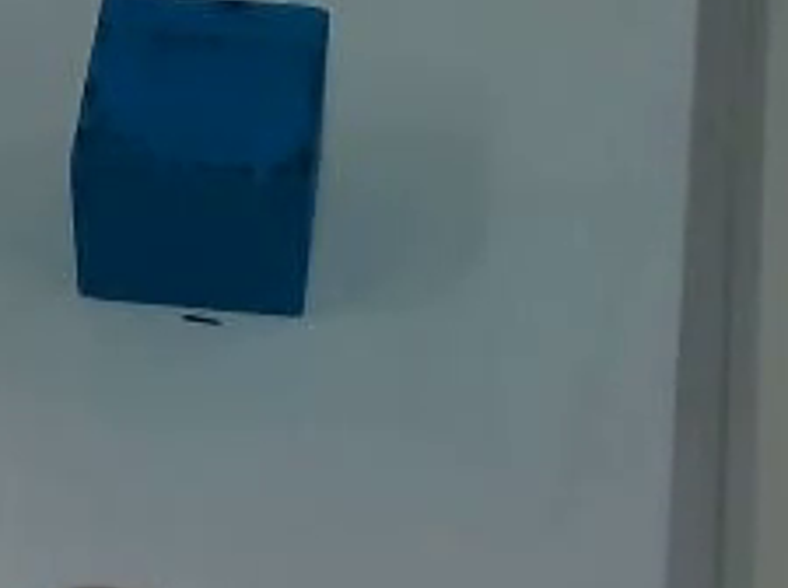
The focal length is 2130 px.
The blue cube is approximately 4.9 cm in width.
